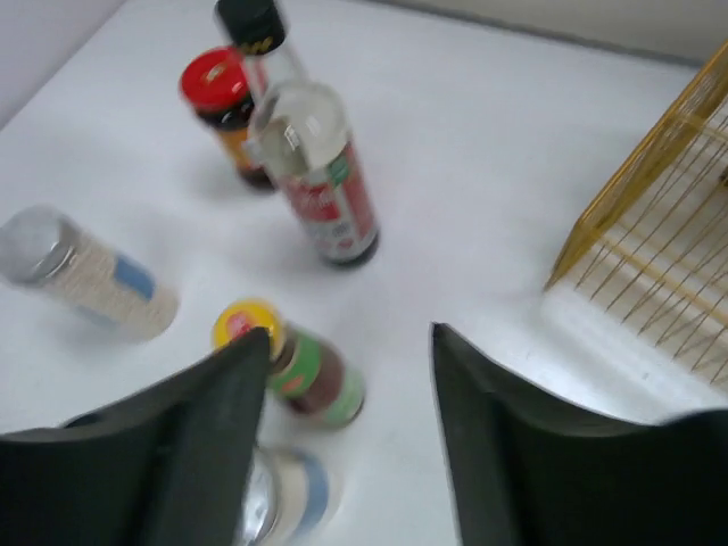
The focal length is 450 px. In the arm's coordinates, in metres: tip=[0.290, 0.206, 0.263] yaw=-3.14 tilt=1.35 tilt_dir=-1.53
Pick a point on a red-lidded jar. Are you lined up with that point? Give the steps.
Red-lidded jar: at (213, 84)
Going straight down, the gripper lands at: (412, 434)
Gap right in the picture ≈ -0.136 m
Gap up in the picture ≈ 0.256 m
Picture right, in the arm's axes = (cos(yaw), sin(yaw)) = (cos(-3.14), sin(-3.14)) = (-1.000, -0.002)
Picture up, in the arm's axes = (-sin(yaw), cos(yaw)) = (0.002, -1.000)
Move = gap right × picture right + gap up × picture up = -0.136 × (-1.000, -0.002) + 0.256 × (0.002, -1.000) = (0.137, -0.256) m
Goal = tip + move = (0.290, 0.206) + (0.137, -0.256) = (0.427, -0.050) m
Distance to move = √(0.137² + (-0.256)²) = 0.290 m
Lined up (within 0.02 m)? 0.290 ≥ 0.02, so no
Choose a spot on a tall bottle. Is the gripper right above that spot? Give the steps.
Tall bottle: at (299, 124)
Going straight down, the gripper lands at: (412, 434)
Gap right in the picture ≈ -0.043 m
Gap up in the picture ≈ 0.153 m
Picture right, in the arm's axes = (cos(yaw), sin(yaw)) = (cos(-3.14), sin(-3.14)) = (-1.000, -0.002)
Picture up, in the arm's axes = (-sin(yaw), cos(yaw)) = (0.002, -1.000)
Move = gap right × picture right + gap up × picture up = -0.043 × (-1.000, -0.002) + 0.153 × (0.002, -1.000) = (0.043, -0.153) m
Goal = tip + move = (0.290, 0.206) + (0.043, -0.153) = (0.333, 0.053) m
Distance to move = √(0.043² + (-0.153)²) = 0.159 m
Lined up (within 0.02 m)? 0.159 ≥ 0.02, so no
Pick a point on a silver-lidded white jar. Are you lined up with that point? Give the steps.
Silver-lidded white jar: at (49, 256)
Going straight down, the gripper lands at: (412, 434)
Gap right in the picture ≈ -0.231 m
Gap up in the picture ≈ 0.103 m
Picture right, in the arm's axes = (cos(yaw), sin(yaw)) = (cos(-3.14), sin(-3.14)) = (-1.000, -0.002)
Picture up, in the arm's axes = (-sin(yaw), cos(yaw)) = (0.002, -1.000)
Move = gap right × picture right + gap up × picture up = -0.231 × (-1.000, -0.002) + 0.103 × (0.002, -1.000) = (0.231, -0.103) m
Goal = tip + move = (0.290, 0.206) + (0.231, -0.103) = (0.521, 0.103) m
Distance to move = √(0.231² + (-0.103)²) = 0.253 m
Lined up (within 0.02 m)? 0.253 ≥ 0.02, so no
